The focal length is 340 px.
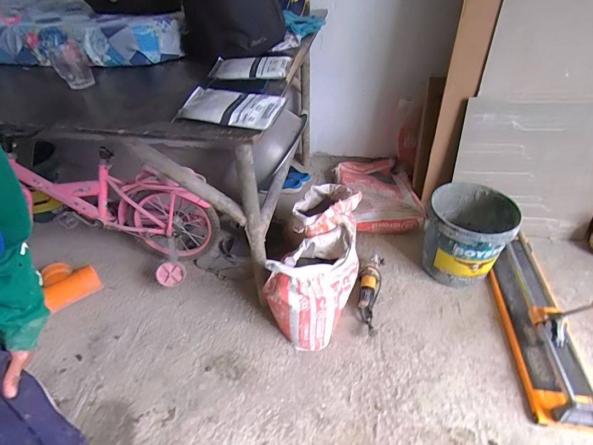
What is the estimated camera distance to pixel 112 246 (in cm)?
153.5

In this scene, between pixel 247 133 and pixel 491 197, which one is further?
pixel 491 197

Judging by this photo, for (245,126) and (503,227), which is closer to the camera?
(245,126)

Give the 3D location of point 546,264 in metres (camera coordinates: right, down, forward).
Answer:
(1.187, 0.202, 1.601)

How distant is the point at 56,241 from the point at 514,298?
1.884m

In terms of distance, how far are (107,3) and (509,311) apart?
5.803 ft

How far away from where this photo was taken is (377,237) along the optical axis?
5.267ft

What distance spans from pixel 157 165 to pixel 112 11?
0.582 m

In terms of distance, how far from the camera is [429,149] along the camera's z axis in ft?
6.702

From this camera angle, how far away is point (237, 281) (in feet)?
4.842

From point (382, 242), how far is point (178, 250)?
3.058 feet

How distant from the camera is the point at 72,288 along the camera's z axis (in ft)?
4.384

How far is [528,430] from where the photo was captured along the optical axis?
1.003m

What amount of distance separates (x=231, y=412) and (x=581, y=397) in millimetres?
1072

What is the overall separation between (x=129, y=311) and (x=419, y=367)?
1104 millimetres

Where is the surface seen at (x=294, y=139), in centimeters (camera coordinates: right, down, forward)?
(-1.1, -37.4, 151.9)

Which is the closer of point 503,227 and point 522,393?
point 522,393

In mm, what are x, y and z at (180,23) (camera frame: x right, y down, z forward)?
(-340, -579, 984)

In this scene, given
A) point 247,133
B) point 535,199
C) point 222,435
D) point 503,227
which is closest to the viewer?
point 247,133

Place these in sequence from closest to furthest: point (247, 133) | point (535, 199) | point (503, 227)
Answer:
point (247, 133)
point (503, 227)
point (535, 199)

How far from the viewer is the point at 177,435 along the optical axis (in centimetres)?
101.2

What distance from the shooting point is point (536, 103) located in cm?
157.0

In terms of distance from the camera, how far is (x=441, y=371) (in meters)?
1.141
